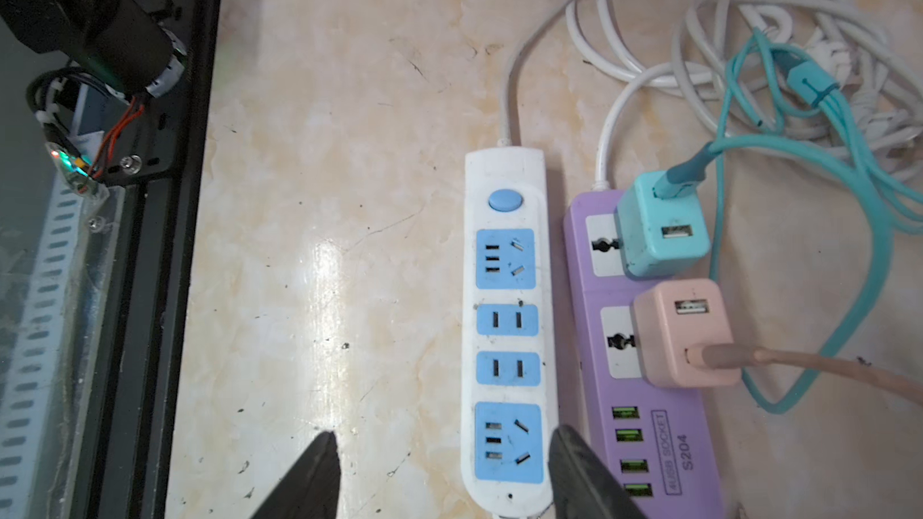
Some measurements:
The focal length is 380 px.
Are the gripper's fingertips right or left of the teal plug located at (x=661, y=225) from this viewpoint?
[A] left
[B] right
A
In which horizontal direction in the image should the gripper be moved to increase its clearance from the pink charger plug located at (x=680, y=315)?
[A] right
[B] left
B
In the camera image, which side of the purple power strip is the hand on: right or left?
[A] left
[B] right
A
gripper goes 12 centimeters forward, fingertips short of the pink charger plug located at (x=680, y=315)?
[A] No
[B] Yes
A
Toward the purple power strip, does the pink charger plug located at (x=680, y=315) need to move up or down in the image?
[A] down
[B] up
A
